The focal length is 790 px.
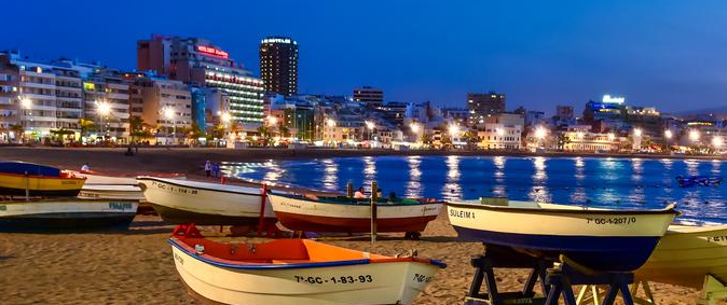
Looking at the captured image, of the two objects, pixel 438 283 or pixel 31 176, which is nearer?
pixel 438 283

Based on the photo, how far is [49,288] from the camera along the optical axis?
1210 centimetres

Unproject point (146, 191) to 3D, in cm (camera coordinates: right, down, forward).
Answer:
(-534, 99, 2052)

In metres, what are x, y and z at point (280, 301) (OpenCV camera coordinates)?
(-0.69, 1.27, 6.79)

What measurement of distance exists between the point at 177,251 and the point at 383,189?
169 feet

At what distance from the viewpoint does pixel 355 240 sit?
749 inches

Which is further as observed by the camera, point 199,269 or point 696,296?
point 696,296

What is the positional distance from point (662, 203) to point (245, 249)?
4710 cm

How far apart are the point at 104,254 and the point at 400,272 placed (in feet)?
35.0

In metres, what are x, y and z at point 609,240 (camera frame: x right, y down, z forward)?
(2.53, 0.91, 7.80)

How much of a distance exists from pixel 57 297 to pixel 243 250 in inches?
163

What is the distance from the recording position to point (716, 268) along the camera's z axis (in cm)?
882

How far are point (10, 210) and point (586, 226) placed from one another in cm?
1459

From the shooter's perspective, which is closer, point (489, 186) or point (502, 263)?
point (502, 263)

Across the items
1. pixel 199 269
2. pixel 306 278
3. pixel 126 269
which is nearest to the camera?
pixel 306 278

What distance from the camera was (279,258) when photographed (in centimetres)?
827

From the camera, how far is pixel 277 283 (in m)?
6.74

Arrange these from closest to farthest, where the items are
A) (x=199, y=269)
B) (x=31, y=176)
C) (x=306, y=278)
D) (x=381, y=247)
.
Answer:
(x=306, y=278), (x=199, y=269), (x=381, y=247), (x=31, y=176)

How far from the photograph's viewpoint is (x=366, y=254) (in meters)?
7.05

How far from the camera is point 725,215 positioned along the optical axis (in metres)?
41.2

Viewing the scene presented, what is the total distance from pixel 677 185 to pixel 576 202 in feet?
95.7

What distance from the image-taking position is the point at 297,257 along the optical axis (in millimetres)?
8304

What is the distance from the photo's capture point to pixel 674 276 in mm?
9347
